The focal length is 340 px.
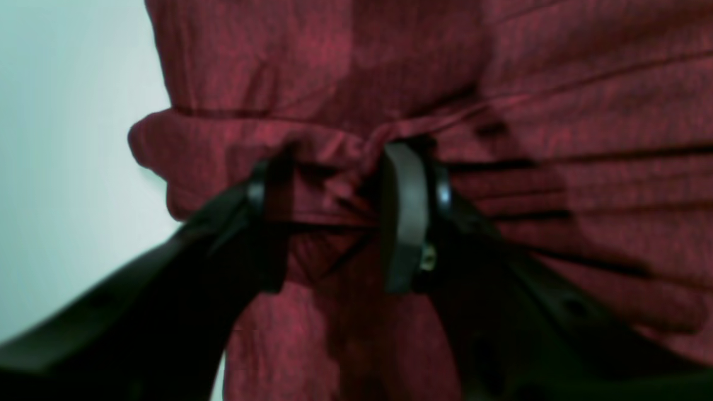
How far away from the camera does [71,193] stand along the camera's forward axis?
188 millimetres

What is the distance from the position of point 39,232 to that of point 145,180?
124 millimetres

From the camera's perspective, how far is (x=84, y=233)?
0.636ft

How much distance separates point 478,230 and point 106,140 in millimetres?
176

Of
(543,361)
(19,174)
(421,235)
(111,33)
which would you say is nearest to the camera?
(543,361)

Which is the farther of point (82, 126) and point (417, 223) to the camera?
point (82, 126)

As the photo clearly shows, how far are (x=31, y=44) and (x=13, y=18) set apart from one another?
1.7cm

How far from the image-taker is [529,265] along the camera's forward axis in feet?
0.232

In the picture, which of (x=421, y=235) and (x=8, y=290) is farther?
(x=8, y=290)

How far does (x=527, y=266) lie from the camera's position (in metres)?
0.071

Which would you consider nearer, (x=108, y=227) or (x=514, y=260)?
(x=514, y=260)

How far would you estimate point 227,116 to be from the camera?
13.5 cm

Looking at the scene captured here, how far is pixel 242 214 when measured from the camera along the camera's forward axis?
90 mm

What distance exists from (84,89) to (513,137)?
0.192 meters

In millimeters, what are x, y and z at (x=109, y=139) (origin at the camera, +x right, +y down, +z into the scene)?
(-121, -30, 162)

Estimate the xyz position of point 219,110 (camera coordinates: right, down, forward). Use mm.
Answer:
(-55, -36, 135)

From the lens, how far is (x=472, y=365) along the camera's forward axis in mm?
80

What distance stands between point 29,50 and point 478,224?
23.1 cm

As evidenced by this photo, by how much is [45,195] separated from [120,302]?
0.687 feet

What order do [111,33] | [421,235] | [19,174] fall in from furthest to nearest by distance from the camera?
[19,174], [111,33], [421,235]

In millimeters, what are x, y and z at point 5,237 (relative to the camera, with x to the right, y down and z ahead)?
(-257, 27, 240)

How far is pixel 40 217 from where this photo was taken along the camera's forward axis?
8.25 inches

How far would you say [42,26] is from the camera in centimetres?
16.1
